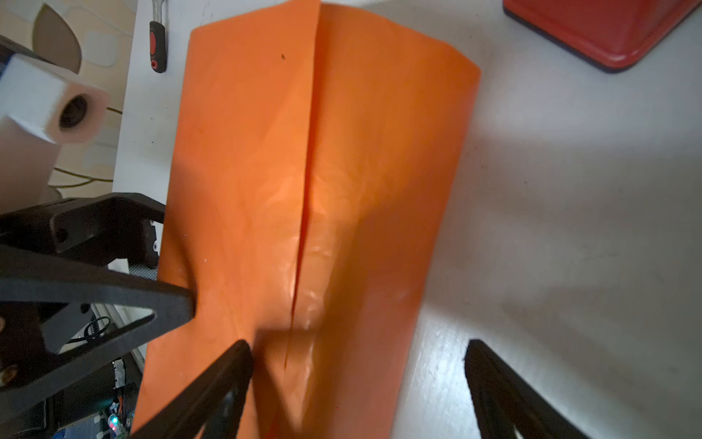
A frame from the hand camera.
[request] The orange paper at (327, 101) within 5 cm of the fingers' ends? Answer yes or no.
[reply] no
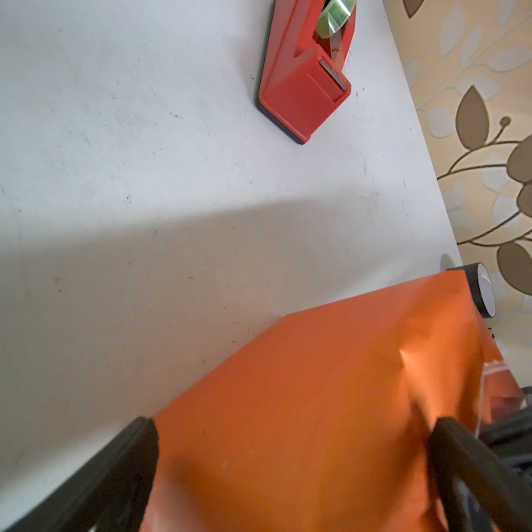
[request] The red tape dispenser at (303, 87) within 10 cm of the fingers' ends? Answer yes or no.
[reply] no
